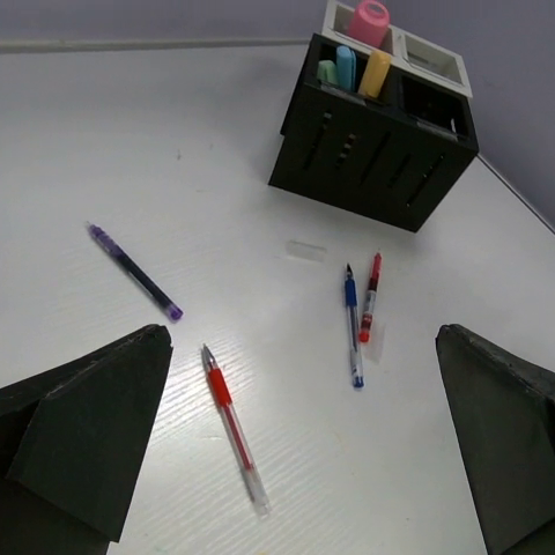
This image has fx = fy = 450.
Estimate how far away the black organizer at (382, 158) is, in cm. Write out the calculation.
True span: about 15.9 cm
Edge pixels: (354, 211), (403, 70)
Apparent span = sqrt((403 - 354)^2 + (211 - 70)^2) = 149 px
Distance from the camera = focal length * true span / apparent span = 450 * 15.9 / 149 = 48.0 cm
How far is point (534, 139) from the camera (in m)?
0.700
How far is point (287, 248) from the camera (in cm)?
45.7
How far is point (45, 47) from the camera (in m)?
0.512
